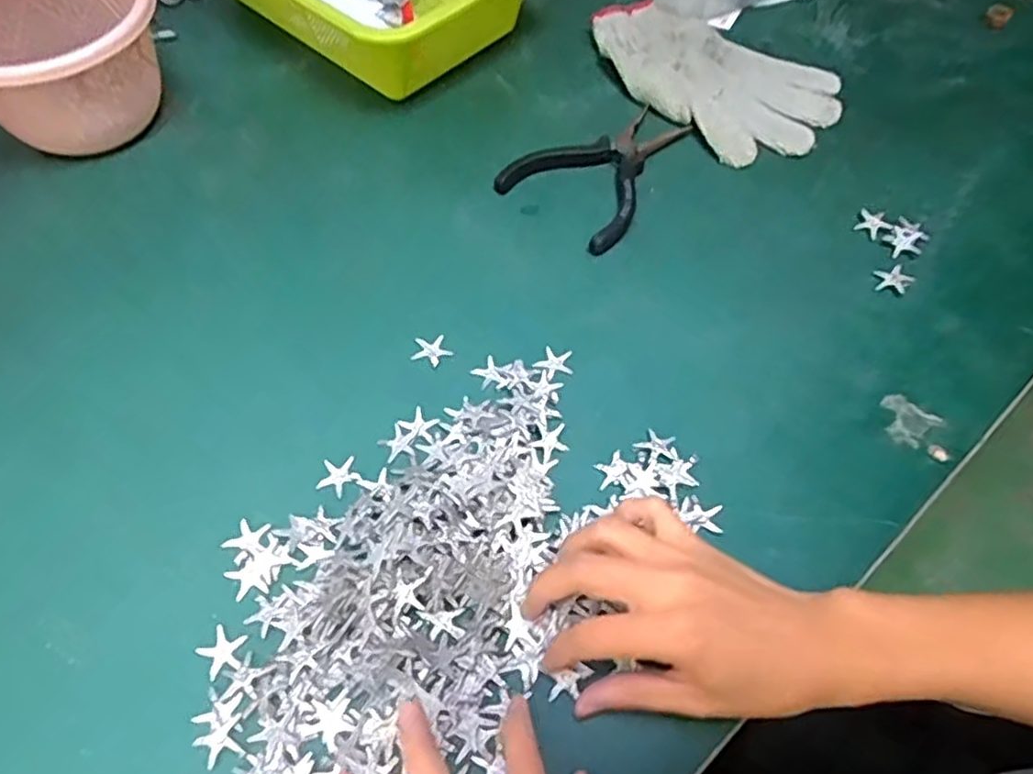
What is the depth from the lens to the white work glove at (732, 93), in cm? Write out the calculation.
Opposite edges: (592, 19), (840, 119)
Actual size across the view ≈ 21.3 cm
Size in the image = √((840 − 592)² + (119 − 19)²) = 267 px
Focal length ≈ 700 px
Depth = focal length × actual size ÷ size in the image = 700 × 21.3 ÷ 267 = 55.8 cm
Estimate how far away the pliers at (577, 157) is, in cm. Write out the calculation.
Opposite edges: (683, 125), (597, 256)
Actual size across the view ≈ 11.3 cm
Size in the image = √((683 − 597)² + (256 − 125)²) = 157 px
Depth = focal length × actual size ÷ size in the image = 700 × 11.3 ÷ 157 = 50.4 cm
